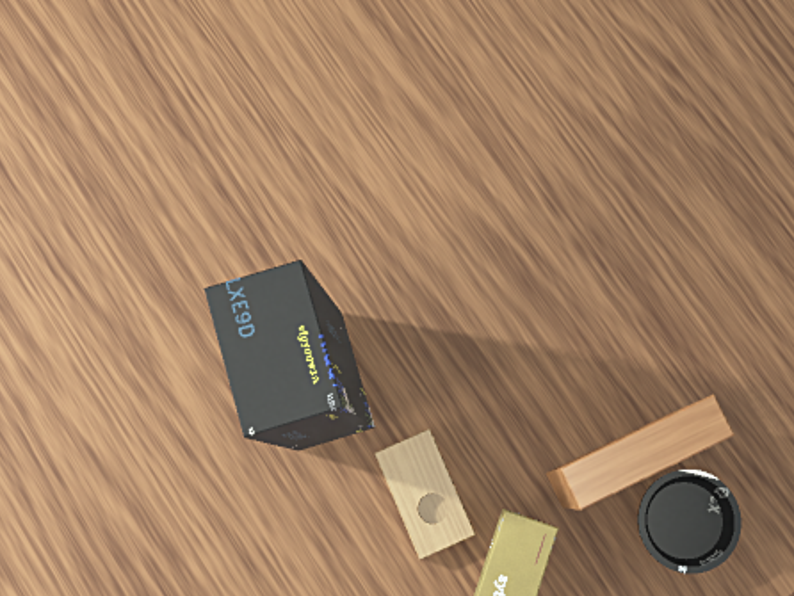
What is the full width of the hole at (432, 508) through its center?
Approx. 1.7 cm.

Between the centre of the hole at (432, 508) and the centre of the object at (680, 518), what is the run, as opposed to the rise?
Approx. 14.2 cm.

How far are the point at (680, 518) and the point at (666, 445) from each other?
Approx. 11.9 cm.

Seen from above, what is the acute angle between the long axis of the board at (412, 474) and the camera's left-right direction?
Approx. 67°.

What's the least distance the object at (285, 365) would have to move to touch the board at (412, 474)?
Approx. 1.4 cm.

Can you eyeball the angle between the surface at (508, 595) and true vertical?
Approx. 90°.

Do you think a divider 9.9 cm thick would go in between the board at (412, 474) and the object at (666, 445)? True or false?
False.

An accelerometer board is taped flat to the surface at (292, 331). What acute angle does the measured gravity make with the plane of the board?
Approx. 90°.

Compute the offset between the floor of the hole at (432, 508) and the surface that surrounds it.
Approx. 0.7 cm.

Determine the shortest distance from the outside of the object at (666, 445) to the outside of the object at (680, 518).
Approx. 0.8 cm.

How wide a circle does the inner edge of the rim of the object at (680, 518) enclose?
Approx. 4.9 cm.

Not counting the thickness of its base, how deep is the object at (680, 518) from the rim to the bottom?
Approx. 1.4 cm.

